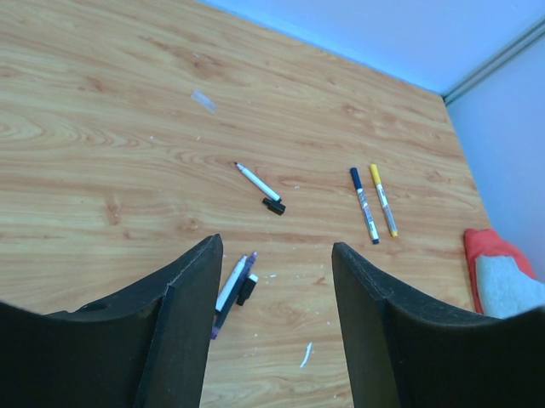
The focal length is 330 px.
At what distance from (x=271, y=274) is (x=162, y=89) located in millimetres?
304

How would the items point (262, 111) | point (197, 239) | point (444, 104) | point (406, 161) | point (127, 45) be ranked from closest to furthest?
1. point (197, 239)
2. point (127, 45)
3. point (262, 111)
4. point (406, 161)
5. point (444, 104)

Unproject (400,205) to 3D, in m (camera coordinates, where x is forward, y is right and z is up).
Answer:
(0.627, 0.232, 0.003)

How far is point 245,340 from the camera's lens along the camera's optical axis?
388 millimetres

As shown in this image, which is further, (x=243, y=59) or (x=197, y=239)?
(x=243, y=59)

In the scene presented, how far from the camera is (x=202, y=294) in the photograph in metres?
0.12

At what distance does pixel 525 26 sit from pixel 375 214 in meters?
0.62

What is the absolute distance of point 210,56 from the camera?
549 mm

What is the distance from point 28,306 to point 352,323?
1.075ft

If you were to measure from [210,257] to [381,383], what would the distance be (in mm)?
75

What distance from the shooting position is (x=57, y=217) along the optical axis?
34.7 cm

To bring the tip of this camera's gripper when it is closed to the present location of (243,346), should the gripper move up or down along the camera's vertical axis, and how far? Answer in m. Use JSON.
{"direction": "down", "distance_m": 0.143}

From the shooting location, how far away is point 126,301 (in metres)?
0.08

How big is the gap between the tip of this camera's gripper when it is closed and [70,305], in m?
0.28

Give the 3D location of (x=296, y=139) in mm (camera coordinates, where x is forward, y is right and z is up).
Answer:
(565, 32, 114)

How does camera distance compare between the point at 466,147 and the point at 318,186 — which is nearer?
the point at 318,186

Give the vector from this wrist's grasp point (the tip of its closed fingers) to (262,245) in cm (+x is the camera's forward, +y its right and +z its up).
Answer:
(30.2, -2.0, -3.3)

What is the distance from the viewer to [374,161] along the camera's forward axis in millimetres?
644

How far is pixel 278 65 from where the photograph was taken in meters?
0.62

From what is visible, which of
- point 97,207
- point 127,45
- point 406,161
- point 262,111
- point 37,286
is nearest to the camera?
point 37,286

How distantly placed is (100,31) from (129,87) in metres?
0.10

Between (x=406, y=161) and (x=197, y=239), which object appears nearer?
(x=197, y=239)

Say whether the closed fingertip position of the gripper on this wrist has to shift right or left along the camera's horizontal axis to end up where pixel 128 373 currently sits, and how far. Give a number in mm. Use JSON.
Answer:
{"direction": "left", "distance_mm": 28}

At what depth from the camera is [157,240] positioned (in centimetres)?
38.7

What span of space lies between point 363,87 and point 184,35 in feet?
1.29

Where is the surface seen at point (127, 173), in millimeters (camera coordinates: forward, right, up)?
(402, -183, 40)

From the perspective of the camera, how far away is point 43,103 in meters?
0.39
